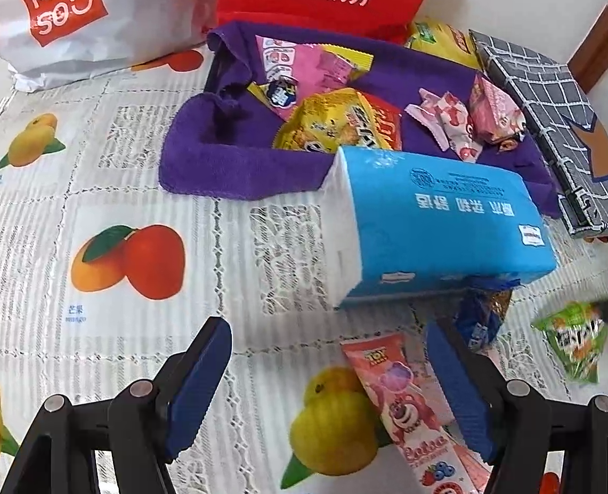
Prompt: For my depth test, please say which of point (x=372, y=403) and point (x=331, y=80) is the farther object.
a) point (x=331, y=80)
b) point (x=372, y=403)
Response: a)

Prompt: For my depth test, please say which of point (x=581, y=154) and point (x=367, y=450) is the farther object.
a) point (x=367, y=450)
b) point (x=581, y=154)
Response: b)

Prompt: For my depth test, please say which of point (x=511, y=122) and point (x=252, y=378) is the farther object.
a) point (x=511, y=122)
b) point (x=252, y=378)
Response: a)

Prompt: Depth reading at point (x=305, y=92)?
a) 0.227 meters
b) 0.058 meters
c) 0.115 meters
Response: a)

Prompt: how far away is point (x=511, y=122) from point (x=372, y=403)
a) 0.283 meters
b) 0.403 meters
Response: a)

